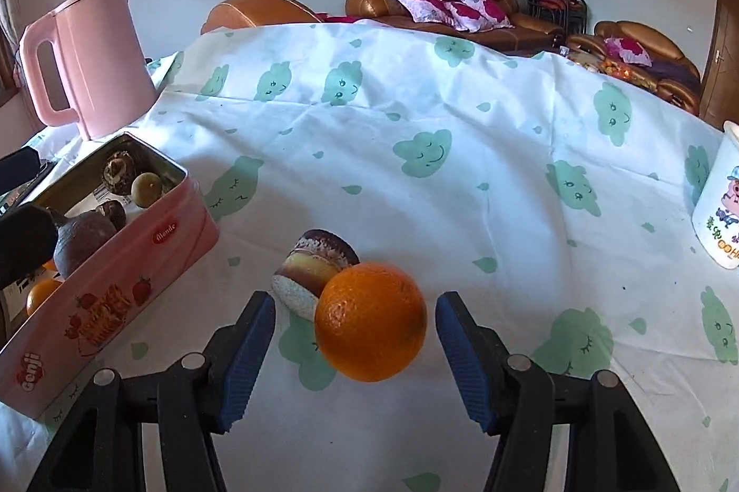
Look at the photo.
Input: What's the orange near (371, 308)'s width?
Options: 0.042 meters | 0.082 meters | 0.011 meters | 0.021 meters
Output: 0.042 meters
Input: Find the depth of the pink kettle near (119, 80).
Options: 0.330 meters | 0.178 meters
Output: 0.330 meters
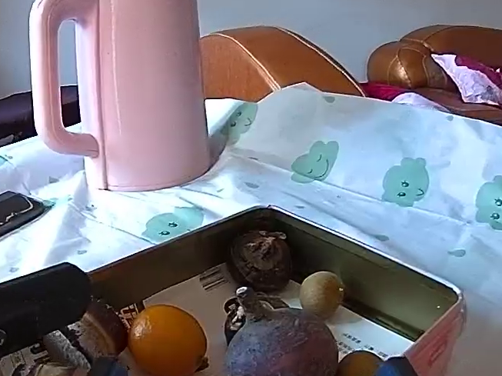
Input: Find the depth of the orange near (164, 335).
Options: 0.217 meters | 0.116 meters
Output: 0.217 meters
